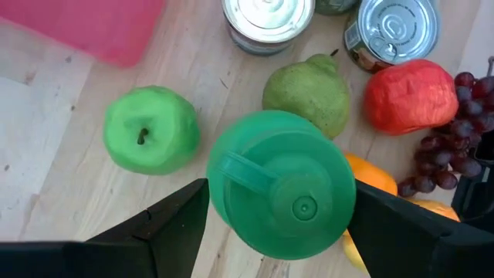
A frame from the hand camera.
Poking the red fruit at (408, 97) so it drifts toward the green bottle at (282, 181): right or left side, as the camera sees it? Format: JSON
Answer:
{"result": "right"}
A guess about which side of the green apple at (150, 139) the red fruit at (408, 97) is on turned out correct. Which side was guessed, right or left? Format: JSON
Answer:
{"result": "right"}
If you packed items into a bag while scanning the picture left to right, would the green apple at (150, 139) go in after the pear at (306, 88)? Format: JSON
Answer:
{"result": "no"}
